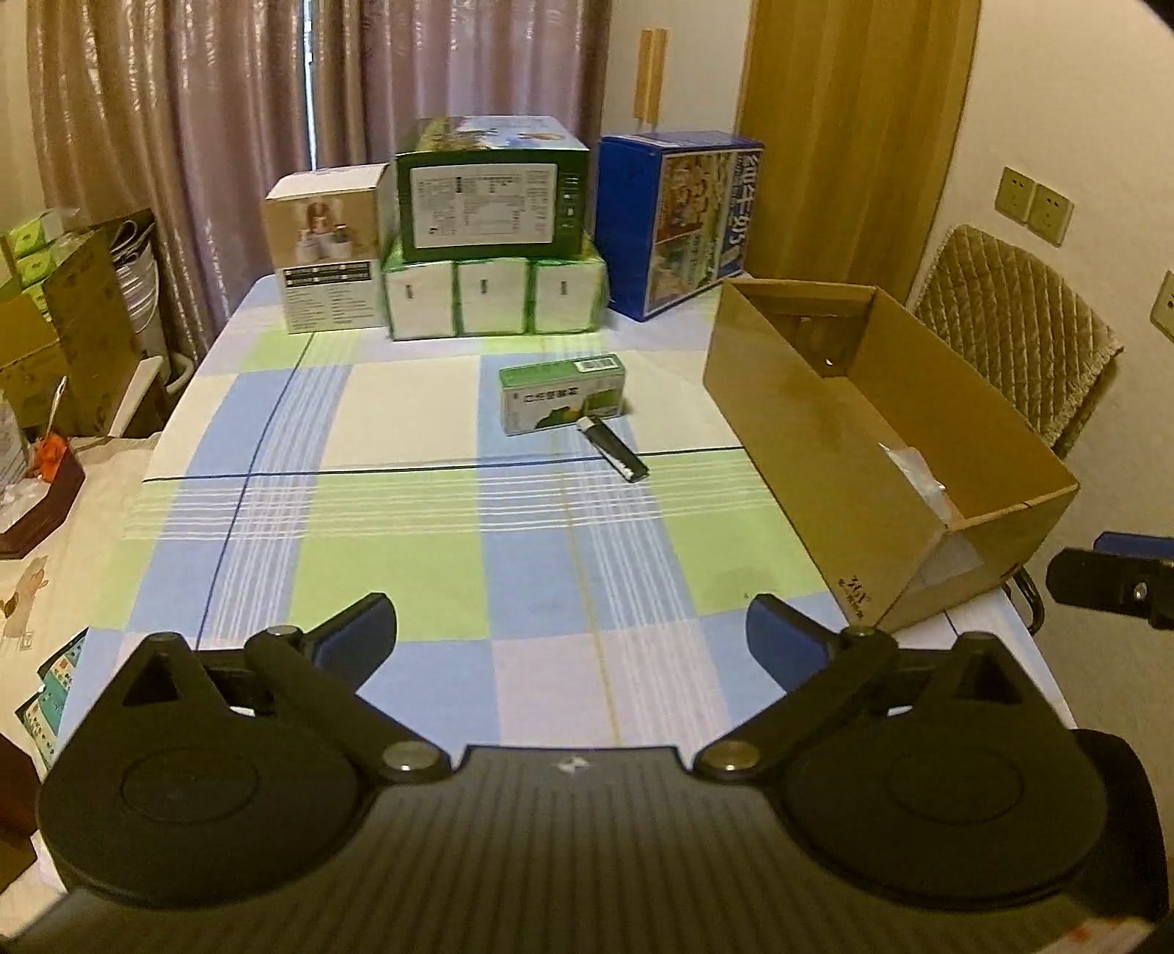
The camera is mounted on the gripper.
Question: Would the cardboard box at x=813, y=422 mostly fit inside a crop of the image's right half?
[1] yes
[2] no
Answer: 1

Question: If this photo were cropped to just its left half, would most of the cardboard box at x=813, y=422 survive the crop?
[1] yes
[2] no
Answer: 2

